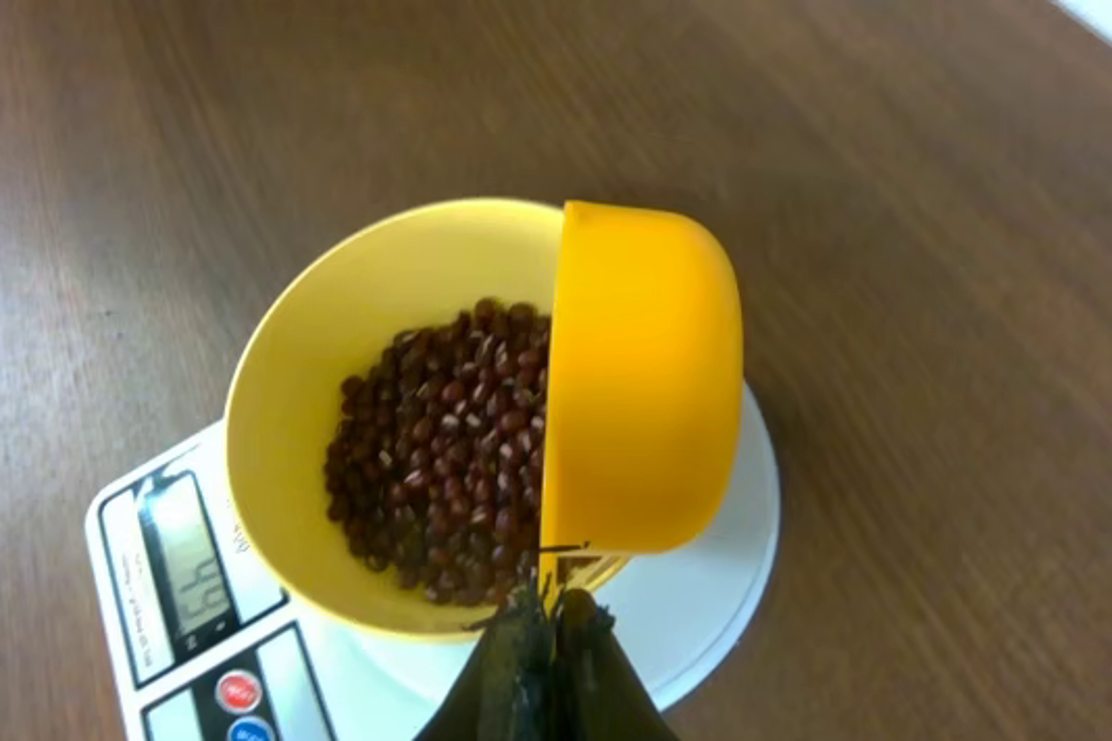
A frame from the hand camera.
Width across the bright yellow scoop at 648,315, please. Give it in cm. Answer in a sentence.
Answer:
The bright yellow scoop at 648,315 is approximately 3.4 centimeters in width.
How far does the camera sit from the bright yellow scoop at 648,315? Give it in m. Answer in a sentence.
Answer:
The z-distance from the camera to the bright yellow scoop at 648,315 is 0.117 meters.
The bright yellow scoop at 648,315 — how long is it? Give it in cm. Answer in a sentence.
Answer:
The true length of the bright yellow scoop at 648,315, not its pixel size, is 6.4 centimeters.
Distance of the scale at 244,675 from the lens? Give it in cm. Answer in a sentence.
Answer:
The z-distance from the camera to the scale at 244,675 is 20.5 centimeters.
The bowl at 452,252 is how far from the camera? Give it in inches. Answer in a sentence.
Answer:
The bowl at 452,252 is at a depth of 8.1 inches.
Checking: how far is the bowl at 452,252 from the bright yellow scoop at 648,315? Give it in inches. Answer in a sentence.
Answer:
The distance from the bowl at 452,252 to the bright yellow scoop at 648,315 is 4.1 inches.
